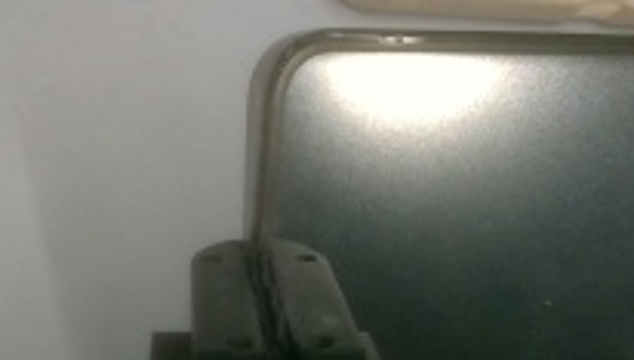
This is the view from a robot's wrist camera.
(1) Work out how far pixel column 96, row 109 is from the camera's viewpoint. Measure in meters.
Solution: 0.163 m.
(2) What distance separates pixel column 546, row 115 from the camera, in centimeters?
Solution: 13.1 cm.
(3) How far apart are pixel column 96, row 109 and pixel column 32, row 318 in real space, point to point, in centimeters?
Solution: 5.5 cm.
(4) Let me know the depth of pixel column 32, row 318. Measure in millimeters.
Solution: 136 mm.
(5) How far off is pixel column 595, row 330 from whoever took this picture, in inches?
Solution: 4.7 in.
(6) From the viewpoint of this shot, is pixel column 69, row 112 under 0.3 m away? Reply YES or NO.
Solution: YES.
